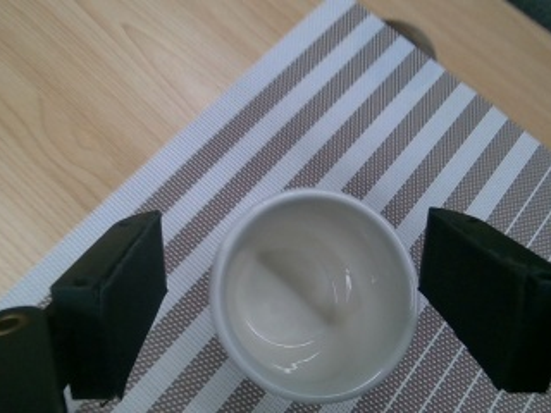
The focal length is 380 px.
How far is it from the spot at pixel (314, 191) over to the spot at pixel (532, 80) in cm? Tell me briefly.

About 20.0 centimeters.

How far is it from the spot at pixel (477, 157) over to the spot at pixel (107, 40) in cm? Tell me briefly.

About 21.8 centimeters.

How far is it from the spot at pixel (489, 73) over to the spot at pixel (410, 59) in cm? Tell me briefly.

About 5.1 centimeters.

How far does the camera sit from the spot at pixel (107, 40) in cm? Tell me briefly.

It's 20.4 centimeters away.

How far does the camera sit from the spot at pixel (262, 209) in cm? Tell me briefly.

Maybe 11.6 centimeters.

